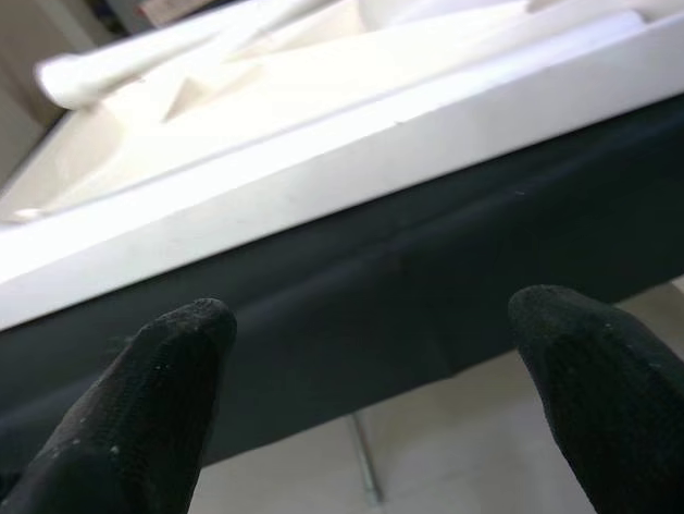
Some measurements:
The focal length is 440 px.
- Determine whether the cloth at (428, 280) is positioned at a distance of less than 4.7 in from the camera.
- No.
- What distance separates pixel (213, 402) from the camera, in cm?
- 8.5 cm.
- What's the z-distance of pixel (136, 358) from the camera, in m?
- 0.069 m.
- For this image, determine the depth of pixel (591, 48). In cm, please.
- 15.8 cm.
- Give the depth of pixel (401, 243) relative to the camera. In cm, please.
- 17.9 cm.
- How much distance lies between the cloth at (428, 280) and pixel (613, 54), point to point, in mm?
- 107 mm.
